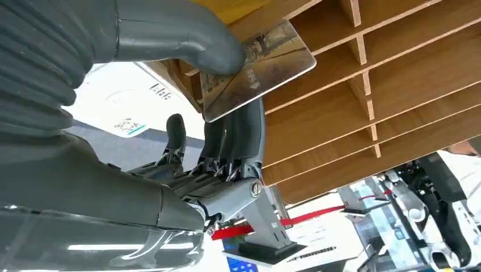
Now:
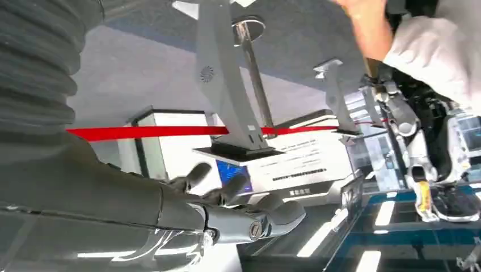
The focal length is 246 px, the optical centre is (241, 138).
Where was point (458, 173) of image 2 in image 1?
[479, 256]
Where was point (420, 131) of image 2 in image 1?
[430, 217]
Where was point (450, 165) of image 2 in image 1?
[468, 249]
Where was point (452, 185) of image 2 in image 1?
[477, 268]
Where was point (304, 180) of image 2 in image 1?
[314, 261]
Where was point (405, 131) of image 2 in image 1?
[416, 217]
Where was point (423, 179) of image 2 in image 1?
[447, 266]
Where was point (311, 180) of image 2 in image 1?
[322, 260]
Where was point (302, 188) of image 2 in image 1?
[313, 270]
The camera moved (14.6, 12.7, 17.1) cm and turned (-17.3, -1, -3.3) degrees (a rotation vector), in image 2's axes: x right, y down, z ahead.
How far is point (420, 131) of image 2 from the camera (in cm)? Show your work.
In image 1: (430, 217)
Lens distortion: small
Without the rotation = (430, 217) rotated by (17.3, 1, 3.3) degrees = (424, 151)
Disparity in y = 151 − 131 = 20 px
Pixels from centre = 151 − 138 = 13 px
Depth = (focal length × move down − pixels from centre × move ahead) ÷ disparity = (246 × 12.7 − 13 × 17.1) ÷ 20 = (3124.2 − 222.3) ÷ 20 = 2901.9 ÷ 20 = 145.1 cm
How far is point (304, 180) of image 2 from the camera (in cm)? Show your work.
In image 1: (314, 261)
Lens distortion: small
Without the rotation = (314, 261) rotated by (17.3, 1, 3.3) degrees = (307, 182)
Disparity in x = 307 − 304 = 3 px, too small to triangulate
Depth by eye ≈ 760.1 cm
